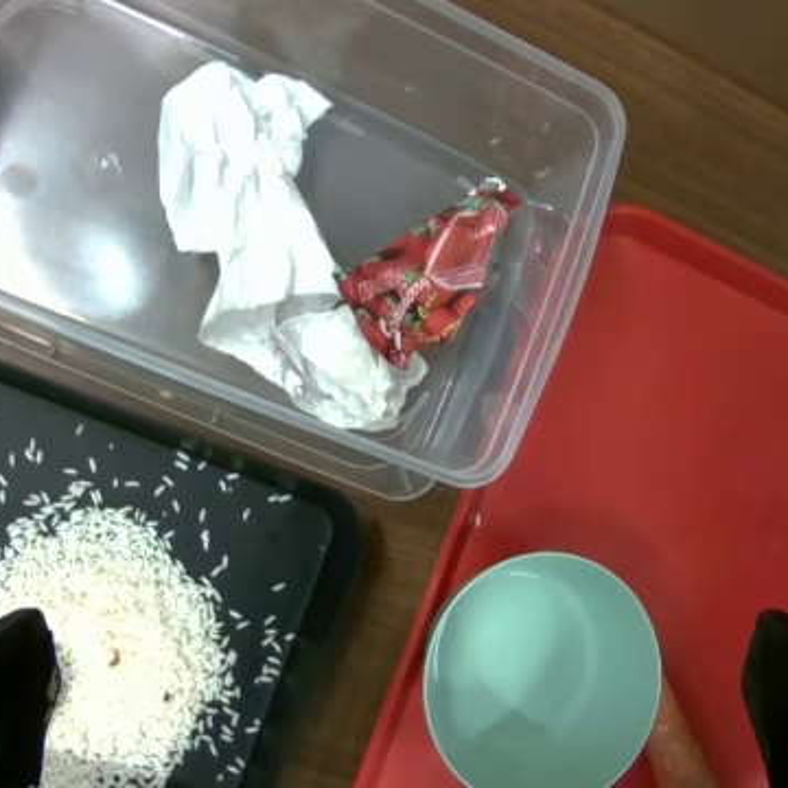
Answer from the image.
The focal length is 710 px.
Gust hitting the white tissue on its outward-facing side: would it move left or right in the photo?
=> right
If this image were projected onto a thin translucent screen, which side of the red wrapper would the white tissue seem to be on, left or right, to someone standing behind the screen?
=> right
If this photo were flipped upside down, would the red wrapper appear above the white tissue?
=> yes
If the picture loses rows of pixels from its bottom, does the red wrapper outlast the white tissue?
=> no
